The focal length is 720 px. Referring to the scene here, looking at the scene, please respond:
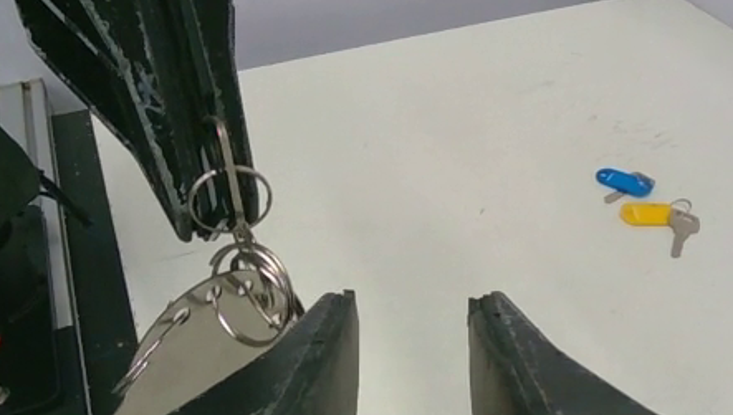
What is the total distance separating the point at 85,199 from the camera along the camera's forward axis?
0.605 meters

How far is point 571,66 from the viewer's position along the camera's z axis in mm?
742

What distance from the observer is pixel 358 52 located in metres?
0.772

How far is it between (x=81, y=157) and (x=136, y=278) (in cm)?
17.4

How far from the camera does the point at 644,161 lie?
0.616m

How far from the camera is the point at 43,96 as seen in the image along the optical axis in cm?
72.2

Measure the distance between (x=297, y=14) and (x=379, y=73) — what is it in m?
0.126

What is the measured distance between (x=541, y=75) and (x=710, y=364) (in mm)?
373

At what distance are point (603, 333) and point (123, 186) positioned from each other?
1.322 ft

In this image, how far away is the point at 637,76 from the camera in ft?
2.387

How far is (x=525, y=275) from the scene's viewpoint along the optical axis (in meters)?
0.516

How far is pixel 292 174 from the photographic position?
24.22 inches

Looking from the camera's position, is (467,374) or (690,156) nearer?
(467,374)

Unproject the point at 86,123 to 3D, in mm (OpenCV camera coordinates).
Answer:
(-261, -79, 691)

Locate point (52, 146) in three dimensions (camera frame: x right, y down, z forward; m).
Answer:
(-0.281, -0.055, 0.663)

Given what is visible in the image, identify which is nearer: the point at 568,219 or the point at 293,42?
the point at 568,219

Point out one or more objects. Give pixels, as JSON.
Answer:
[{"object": "grey strap", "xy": [164, 351]}, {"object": "rings", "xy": [229, 202]}]

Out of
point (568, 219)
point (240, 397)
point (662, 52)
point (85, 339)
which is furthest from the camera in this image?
point (662, 52)
